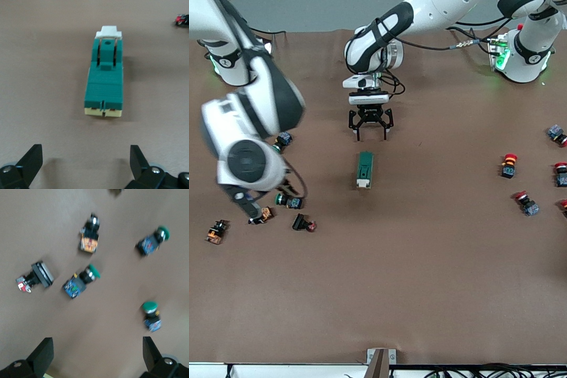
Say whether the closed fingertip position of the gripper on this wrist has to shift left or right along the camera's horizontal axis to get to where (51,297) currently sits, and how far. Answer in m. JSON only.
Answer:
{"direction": "left", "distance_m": 0.095}

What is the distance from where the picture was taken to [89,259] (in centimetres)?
34.1

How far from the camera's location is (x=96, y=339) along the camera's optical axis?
381mm

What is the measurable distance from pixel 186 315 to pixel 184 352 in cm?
13.7

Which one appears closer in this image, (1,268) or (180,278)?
(1,268)

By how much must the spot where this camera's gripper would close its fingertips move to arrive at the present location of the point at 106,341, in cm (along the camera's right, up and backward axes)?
(2.8, -8.9, -22.6)

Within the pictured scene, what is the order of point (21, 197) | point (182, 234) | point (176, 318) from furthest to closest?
point (176, 318) > point (182, 234) > point (21, 197)

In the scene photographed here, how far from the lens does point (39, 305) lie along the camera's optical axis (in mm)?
330

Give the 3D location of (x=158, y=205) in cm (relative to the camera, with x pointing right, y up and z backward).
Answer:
(15.9, 19.4, -36.4)

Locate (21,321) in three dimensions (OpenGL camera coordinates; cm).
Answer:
(-14.9, -7.9, -32.6)

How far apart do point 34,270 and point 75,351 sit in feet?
0.71

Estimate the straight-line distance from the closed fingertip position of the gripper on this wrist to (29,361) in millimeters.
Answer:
70

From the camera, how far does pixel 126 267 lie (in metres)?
0.37

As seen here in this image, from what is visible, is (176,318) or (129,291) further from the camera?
(176,318)

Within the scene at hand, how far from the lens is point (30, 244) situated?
30.7 centimetres

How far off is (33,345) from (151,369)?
304mm

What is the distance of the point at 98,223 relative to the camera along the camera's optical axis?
1.017 ft

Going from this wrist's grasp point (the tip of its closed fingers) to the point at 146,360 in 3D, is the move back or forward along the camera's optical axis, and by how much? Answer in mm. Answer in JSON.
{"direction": "back", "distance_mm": 35}

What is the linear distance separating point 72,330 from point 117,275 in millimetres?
166

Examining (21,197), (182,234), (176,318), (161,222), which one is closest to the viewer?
(21,197)

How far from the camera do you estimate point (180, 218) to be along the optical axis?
38.8 centimetres

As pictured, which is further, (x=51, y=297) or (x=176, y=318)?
(x=176, y=318)

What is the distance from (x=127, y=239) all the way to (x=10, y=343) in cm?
34.0

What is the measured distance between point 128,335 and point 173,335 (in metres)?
0.16

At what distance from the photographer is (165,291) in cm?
41.5

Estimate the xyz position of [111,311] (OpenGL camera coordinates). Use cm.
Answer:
(4.2, -7.0, -37.8)

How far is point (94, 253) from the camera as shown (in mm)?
342
